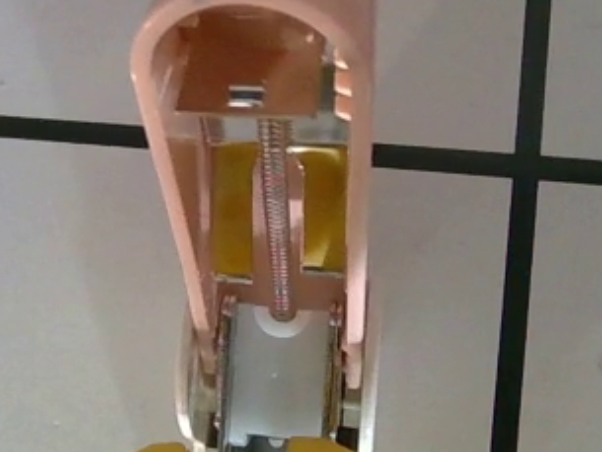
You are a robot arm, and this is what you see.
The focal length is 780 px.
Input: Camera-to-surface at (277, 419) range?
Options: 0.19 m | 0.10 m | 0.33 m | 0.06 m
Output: 0.10 m
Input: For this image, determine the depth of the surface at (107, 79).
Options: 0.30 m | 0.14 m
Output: 0.14 m
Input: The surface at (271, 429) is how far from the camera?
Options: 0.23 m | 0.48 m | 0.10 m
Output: 0.10 m
